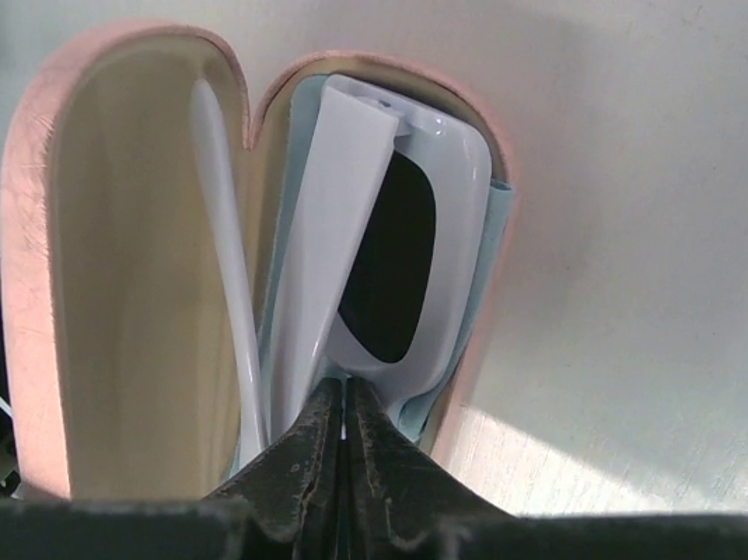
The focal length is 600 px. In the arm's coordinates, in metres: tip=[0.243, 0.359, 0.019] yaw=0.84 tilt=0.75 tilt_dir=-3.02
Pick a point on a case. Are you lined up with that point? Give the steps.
Case: pixel (115, 315)
Where the gripper would land if lowered straight down: (375, 364)
Gap right in the picture ~ -0.025 m
Gap up in the picture ~ 0.030 m
Picture right, in the arm's axes = (cos(yaw), sin(yaw)) = (cos(0.84), sin(0.84)) = (0.667, 0.745)
Picture up, in the arm's axes = (-sin(yaw), cos(yaw)) = (-0.745, 0.667)
Move = gap right * picture right + gap up * picture up = -0.025 * (0.667, 0.745) + 0.030 * (-0.745, 0.667) = (-0.039, 0.001) m
New position = tip + move = (0.243, 0.359) + (-0.039, 0.001) = (0.204, 0.360) m
Length of the move = sqrt((-0.039)**2 + 0.001**2) = 0.039 m
Lined up (within 0.02 m)? 0.039 >= 0.02, so no
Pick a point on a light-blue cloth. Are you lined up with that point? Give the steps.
Light-blue cloth: pixel (306, 101)
Where the gripper would land if lowered straight down: (375, 364)
Gap right in the picture ~ -0.010 m
Gap up in the picture ~ 0.067 m
Picture right, in the arm's axes = (cos(yaw), sin(yaw)) = (cos(0.84), sin(0.84)) = (0.667, 0.745)
Picture up, in the arm's axes = (-sin(yaw), cos(yaw)) = (-0.745, 0.667)
Move = gap right * picture right + gap up * picture up = -0.010 * (0.667, 0.745) + 0.067 * (-0.745, 0.667) = (-0.057, 0.037) m
New position = tip + move = (0.243, 0.359) + (-0.057, 0.037) = (0.186, 0.396) m
Length of the move = sqrt((-0.057)**2 + 0.037**2) = 0.068 m
Lined up (within 0.02 m)? 0.068 >= 0.02, so no
